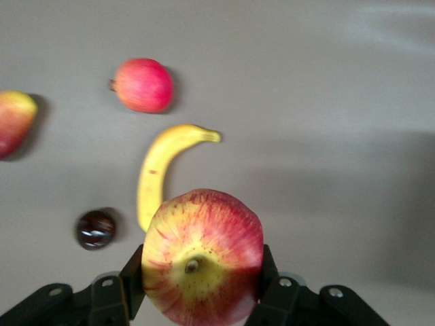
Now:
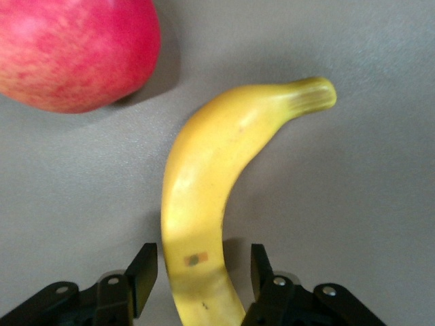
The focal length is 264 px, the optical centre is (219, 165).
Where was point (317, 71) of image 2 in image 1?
[220, 129]
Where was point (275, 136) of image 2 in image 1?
[198, 145]
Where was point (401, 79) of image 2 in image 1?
[247, 143]
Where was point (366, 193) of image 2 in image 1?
[223, 179]
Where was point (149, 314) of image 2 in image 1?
[123, 196]
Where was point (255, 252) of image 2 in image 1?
on the gripper
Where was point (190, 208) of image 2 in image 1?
[158, 154]
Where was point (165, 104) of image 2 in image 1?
[164, 118]
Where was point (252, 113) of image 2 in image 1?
[189, 133]
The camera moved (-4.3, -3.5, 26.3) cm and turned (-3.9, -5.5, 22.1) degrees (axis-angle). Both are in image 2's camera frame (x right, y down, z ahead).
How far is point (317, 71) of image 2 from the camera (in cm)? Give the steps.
In image 1: (220, 129)
Lens distortion: small
With the camera's turn undone = (220, 129) rotated by (3.9, 5.5, -22.1) degrees = (228, 108)
Disparity in x = 228 − 317 = -89 px
Pixels from centre = 228 − 219 = 9 px
Depth = (focal length × move right − pixels from centre × move ahead) / disparity = (264 × (-4.3) − 9 × 26.3) / (-89) = (-1135.2 − 236.7) / (-89) = -1371.9 / (-89) = 15.4 cm
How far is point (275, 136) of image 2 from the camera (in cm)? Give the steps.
In image 1: (198, 145)
Lens distortion: small
With the camera's turn undone = (198, 145) rotated by (3.9, 5.5, -22.1) degrees = (213, 132)
Disparity in x = 213 − 275 = -62 px
Pixels from centre = 213 − 219 = -6 px
Depth = (focal length × move right − pixels from centre × move ahead) / disparity = (264 × (-4.3) − (-6) × 26.3) / (-62) = (-1135.2 − (-157.8)) / (-62) = -977.4 / (-62) = 15.8 cm
